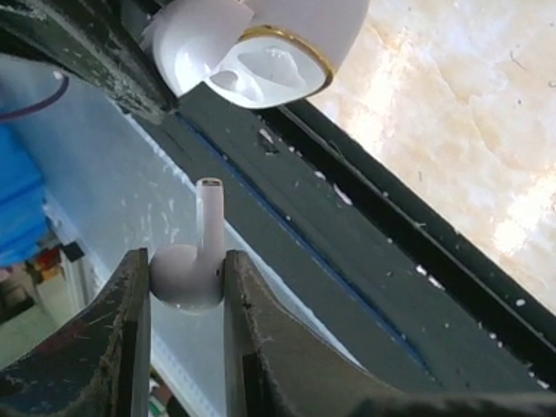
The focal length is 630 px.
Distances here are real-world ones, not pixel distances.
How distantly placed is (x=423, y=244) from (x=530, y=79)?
0.12 m

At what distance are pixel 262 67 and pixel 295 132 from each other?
0.23 metres

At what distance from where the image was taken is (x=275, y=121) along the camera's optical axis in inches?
14.93

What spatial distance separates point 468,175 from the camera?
0.937ft

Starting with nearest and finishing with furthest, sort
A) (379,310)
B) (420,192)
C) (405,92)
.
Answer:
(405,92)
(420,192)
(379,310)

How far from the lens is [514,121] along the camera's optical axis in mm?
254

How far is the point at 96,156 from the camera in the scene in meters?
0.64

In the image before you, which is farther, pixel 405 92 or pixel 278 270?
pixel 278 270

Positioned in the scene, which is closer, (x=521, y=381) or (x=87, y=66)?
(x=87, y=66)

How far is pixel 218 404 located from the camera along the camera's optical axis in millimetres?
719

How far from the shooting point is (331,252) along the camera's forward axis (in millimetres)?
397

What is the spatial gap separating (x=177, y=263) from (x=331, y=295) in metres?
0.28

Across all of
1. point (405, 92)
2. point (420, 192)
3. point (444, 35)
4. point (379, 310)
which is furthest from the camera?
point (379, 310)

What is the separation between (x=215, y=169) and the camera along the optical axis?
452 mm

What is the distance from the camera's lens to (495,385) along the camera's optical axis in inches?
13.35

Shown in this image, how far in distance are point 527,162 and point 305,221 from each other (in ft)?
0.55

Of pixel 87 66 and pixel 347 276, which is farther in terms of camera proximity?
pixel 347 276

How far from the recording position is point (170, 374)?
81.8 centimetres

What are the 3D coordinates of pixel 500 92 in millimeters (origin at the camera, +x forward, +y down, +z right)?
(251, -45, 85)

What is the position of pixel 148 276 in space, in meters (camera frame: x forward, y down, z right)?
(0.127, 0.014, -0.027)

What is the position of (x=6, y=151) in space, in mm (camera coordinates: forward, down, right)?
(853, -80, -386)

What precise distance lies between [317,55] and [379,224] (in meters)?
0.23

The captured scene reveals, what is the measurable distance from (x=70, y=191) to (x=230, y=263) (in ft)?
2.33
